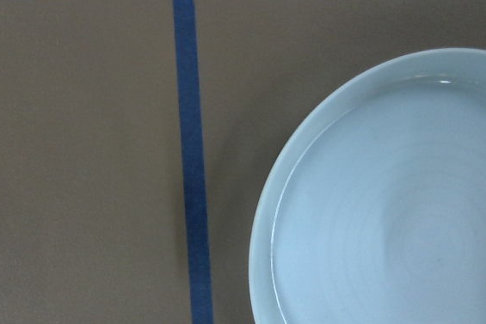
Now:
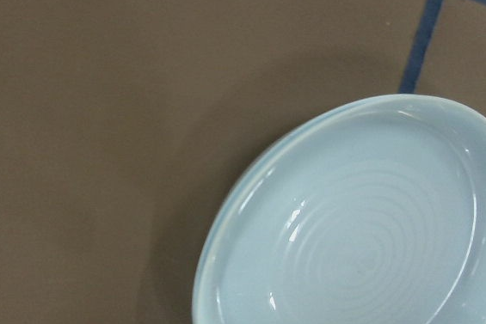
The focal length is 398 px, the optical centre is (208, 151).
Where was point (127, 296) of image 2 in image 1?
out of view
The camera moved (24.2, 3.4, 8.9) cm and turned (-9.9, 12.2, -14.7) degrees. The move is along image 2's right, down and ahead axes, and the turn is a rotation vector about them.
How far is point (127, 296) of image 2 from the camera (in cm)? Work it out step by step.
In image 1: out of view, so can't triangulate
Estimated depth ≈ 18.9 cm
